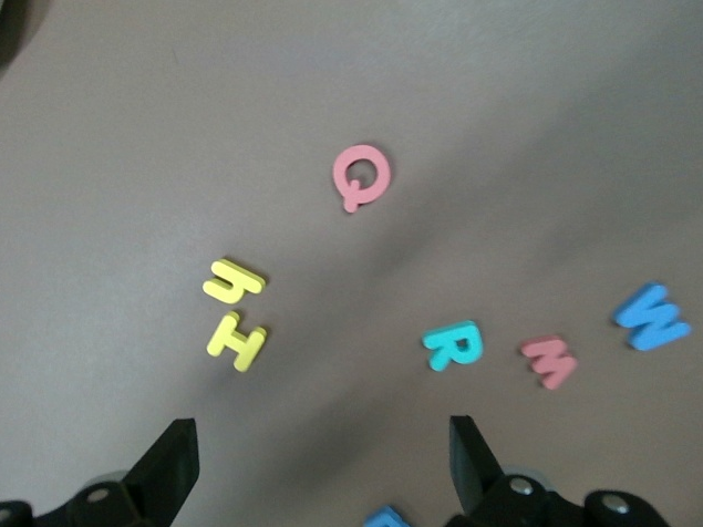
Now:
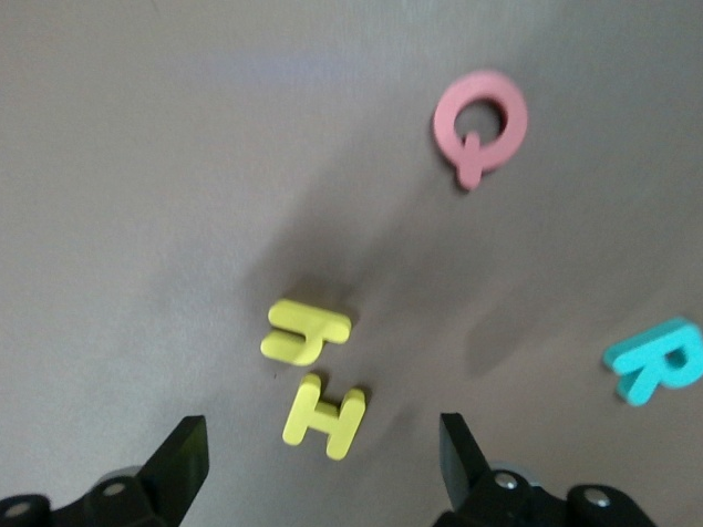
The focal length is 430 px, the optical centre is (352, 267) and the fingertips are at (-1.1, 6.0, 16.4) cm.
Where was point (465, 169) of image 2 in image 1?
[348, 201]
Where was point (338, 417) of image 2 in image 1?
[246, 343]
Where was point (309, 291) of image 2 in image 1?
[241, 257]
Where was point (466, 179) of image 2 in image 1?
[347, 207]
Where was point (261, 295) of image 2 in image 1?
[210, 253]
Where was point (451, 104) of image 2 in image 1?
[344, 160]
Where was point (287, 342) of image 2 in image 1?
[220, 286]
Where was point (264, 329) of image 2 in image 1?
[207, 275]
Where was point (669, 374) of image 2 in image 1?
[458, 354]
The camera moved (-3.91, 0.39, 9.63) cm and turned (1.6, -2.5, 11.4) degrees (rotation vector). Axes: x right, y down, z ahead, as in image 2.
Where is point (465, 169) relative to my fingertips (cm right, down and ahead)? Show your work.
In image 1: (348, 201)
Lens distortion: small
Without the rotation = (348, 201) rotated by (-1.6, 2.5, -11.4) degrees = (355, 213)
Shift in x = 355 - 465 = -110 px
Pixels from centre = 355 - 352 = 3 px
Depth = (focal length · move right - pixels from centre · move ahead) / shift = (430 · (-3.91) - 3 · 9.63) / (-110) = (-1681.3 - 28.89) / (-110) = -1710.19 / (-110) = 15.5 cm
Right of the camera = (x - centre x) · depth / focal length = (465 - 352) · 15.5 / 430 = 4.1 cm
Down from the camera = (y - centre y) · depth / focal length = (169 - 267) · 15.5 / 430 = -3.5 cm
From the fingertips = (right, down, depth) - fingertips = (4.1, -3.5, 15.5) - (-1.1, 6.0, 16.4) = (5.2, -9.5, -0.9) cm
Is that point where the fingertips would close? no
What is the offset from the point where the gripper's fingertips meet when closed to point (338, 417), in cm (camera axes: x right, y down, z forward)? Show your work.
In image 1: (246, 343)
Lens distortion: small
Without the rotation = (246, 343) rotated by (-1.6, 2.5, -11.4) degrees = (283, 372)
Shift in x = 283 - 338 = -55 px
Pixels from centre = 283 - 352 = -69 px
Depth = (focal length · move right - pixels from centre · move ahead) / shift = (430 · (-3.91) - (-69) · 9.63) / (-55) = (-1681.3 - (-664.47)) / (-55) = -1016.83 / (-55) = 18.5 cm
Right of the camera = (x - centre x) · depth / focal length = (338 - 352) · 18.5 / 430 = -0.6 cm
Down from the camera = (y - centre y) · depth / focal length = (417 - 267) · 18.5 / 430 = 6.5 cm
From the fingertips = (right, down, depth) - fingertips = (-0.6, 6.5, 18.5) - (-1.1, 6.0, 16.4) = (0.5, 0.5, 2.1) cm
Is that point where the fingertips would close? no
